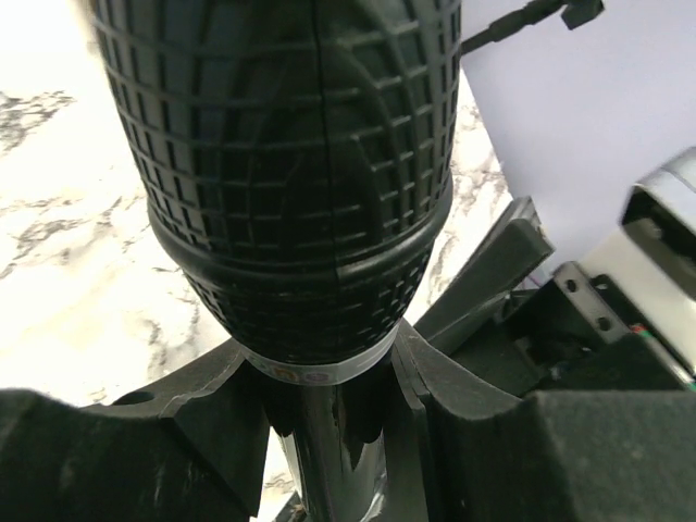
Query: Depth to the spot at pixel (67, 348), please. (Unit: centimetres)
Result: 28.9 cm
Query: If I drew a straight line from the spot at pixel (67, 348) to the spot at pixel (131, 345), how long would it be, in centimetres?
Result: 4.0 cm
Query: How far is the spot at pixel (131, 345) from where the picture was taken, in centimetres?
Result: 31.6 cm
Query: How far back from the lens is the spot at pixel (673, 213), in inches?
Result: 5.3 in
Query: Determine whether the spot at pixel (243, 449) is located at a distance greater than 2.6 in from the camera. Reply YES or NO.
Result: YES
